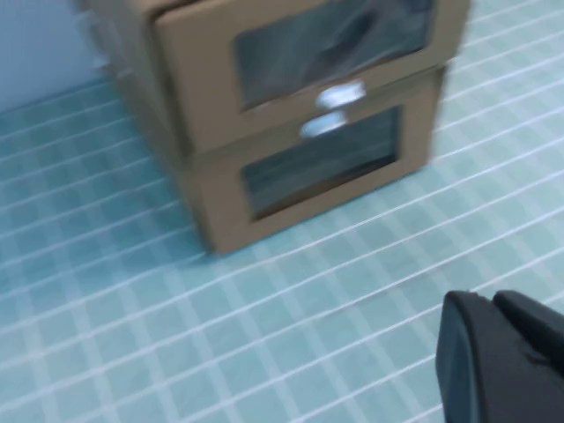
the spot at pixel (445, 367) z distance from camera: 11.1cm.
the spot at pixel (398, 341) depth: 48.0cm.
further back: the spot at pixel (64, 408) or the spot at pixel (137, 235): The spot at pixel (137, 235).
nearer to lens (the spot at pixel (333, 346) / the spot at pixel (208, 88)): The spot at pixel (208, 88).
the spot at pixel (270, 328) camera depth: 49.3cm.
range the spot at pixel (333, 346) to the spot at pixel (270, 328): 6.0cm.
